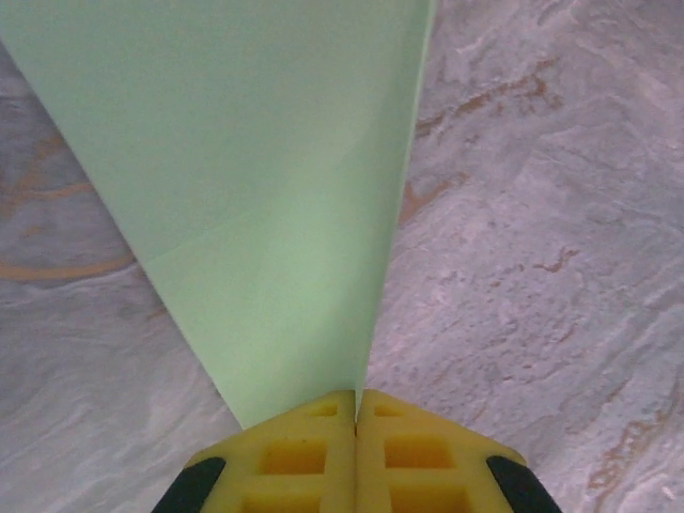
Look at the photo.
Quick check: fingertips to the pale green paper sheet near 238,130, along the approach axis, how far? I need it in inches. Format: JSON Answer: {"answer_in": 1.0}
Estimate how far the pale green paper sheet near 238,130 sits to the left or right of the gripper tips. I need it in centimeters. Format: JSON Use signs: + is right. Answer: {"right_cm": -2.5}
